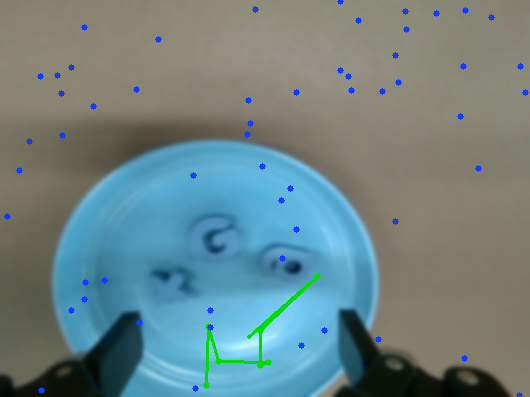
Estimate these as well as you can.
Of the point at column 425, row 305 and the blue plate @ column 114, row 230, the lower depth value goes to the blue plate @ column 114, row 230.
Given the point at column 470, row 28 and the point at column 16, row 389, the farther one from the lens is the point at column 470, row 28.
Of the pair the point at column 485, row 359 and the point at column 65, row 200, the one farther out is the point at column 485, row 359.
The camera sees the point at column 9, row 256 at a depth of 0.214 meters.
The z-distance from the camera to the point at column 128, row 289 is 0.218 meters.
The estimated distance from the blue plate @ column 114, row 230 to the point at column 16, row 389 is 0.110 meters.
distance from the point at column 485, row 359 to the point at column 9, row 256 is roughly 0.350 meters
